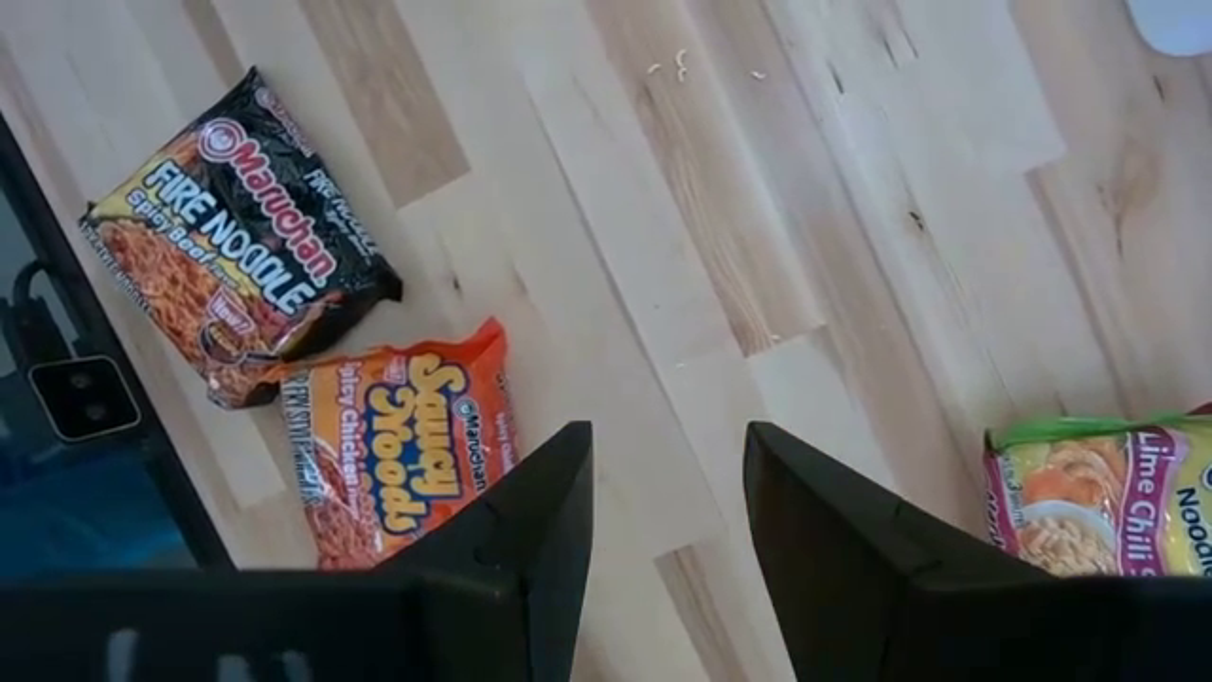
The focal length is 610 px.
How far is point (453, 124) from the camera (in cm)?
31.6
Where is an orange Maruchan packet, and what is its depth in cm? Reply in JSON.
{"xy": [398, 410], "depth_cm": 29.8}
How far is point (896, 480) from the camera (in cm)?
31.0
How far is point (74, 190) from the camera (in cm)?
34.2
